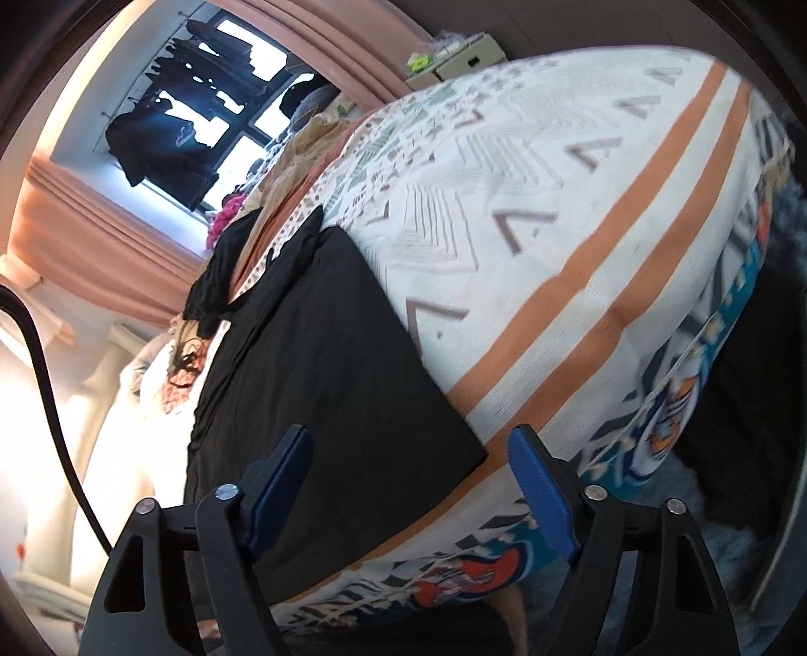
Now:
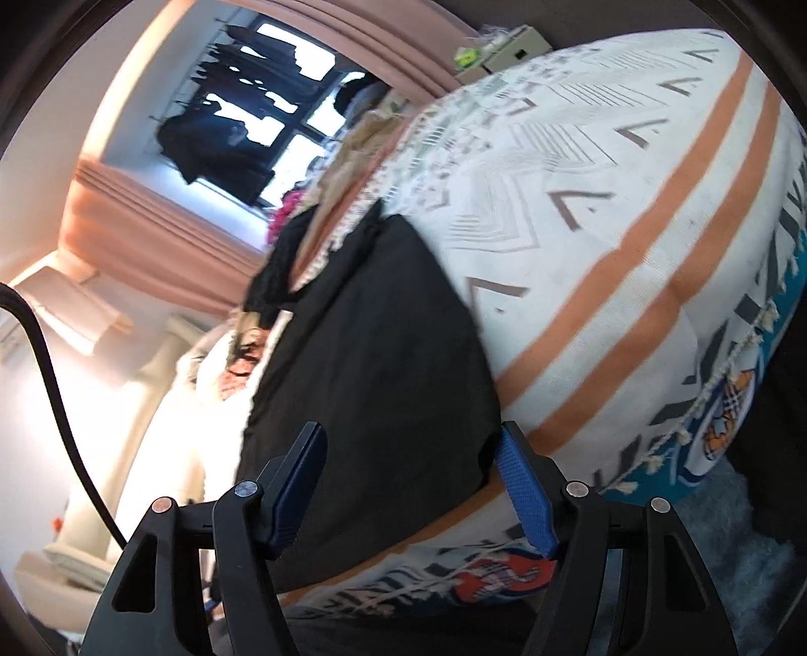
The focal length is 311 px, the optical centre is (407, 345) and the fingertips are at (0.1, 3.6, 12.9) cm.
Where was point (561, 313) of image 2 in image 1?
[500, 339]
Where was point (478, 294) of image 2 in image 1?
[416, 316]
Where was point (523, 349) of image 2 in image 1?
[463, 375]
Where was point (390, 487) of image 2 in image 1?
[334, 515]
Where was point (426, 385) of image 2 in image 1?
[365, 413]
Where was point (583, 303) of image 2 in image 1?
[523, 329]
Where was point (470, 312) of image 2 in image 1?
[409, 334]
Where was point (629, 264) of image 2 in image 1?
[570, 290]
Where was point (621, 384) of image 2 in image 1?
[561, 406]
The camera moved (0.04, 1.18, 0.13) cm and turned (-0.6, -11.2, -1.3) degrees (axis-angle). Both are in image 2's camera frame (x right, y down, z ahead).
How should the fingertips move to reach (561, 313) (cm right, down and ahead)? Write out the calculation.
Same point in image 1: (500, 339)
Lens distortion: too large to triangulate
Estimated depth ~ 13.4 cm
Right of the camera ~ 7.3 cm
Down from the camera ~ -1.5 cm
From the fingertips = (right, down, depth) - fingertips = (7.3, -1.5, 13.4) - (0.1, 3.6, 12.9) = (7.2, -5.1, 0.5) cm
Between the fingers? no
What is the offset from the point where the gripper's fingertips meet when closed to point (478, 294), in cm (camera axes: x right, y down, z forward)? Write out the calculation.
Same point in image 1: (416, 316)
Lens distortion: small
Without the rotation = (416, 316) rotated by (0.6, 11.2, 1.3) degrees = (479, 313)
Shift in y = 313 - 294 = 19 px
Pixels from centre = 313 - 345 = -32 px
Depth = (focal length * move down - pixels from centre * move ahead) / shift = (311 * 1.18 - (-32) * 0.13) / 19 = (366.98 - (-4.16)) / 19 = 371.14 / 19 = 19.5 cm
Right of the camera ~ 4.6 cm
Down from the camera ~ -3.3 cm
From the fingertips = (right, down, depth) - fingertips = (4.6, -3.3, 19.5) - (0.1, 3.6, 12.9) = (4.5, -6.9, 6.6) cm
Between the fingers? no
